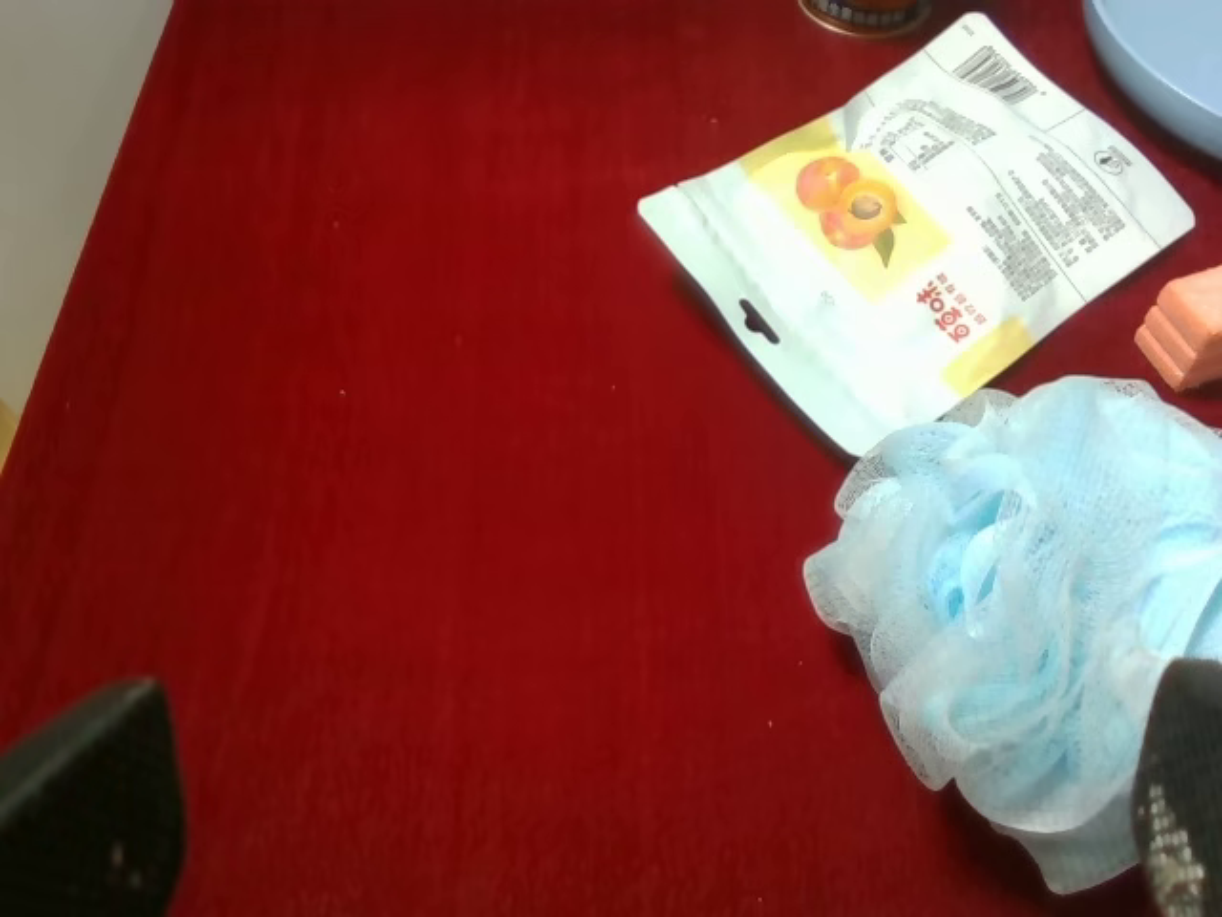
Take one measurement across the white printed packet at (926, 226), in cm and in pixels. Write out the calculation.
True span ≈ 12.7 cm
Endpoints: (839, 110), (1021, 353)
Span in pixels = √((1021 - 839)² + (353 - 110)²) = 304 px
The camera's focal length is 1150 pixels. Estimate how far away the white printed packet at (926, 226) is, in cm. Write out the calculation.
Depth = focal length · true span / span in pixels = 1150 · 12.7 / 304 = 48.0 cm
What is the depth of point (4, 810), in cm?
9.3
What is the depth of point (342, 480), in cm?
41.8
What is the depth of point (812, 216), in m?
0.46
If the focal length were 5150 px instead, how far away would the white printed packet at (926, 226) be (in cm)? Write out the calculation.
Depth = focal length · true span / span in pixels = 5150 · 12.7 / 304 = 215.1 cm
